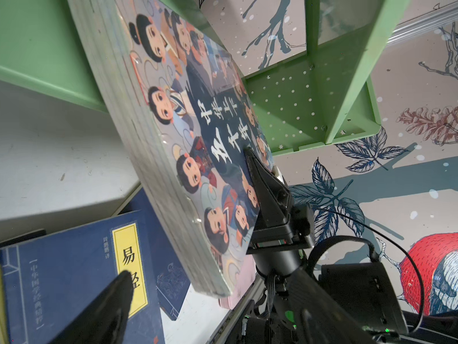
Q: Would you need to subtract from the cover located at <59, 268>'s x-coordinate to reach the centre's x?
A: No.
Q: Camera's-eye view: which sideways move, left or right, would carry the gripper clear of the yellow label located at <124, 235>?
A: Right.
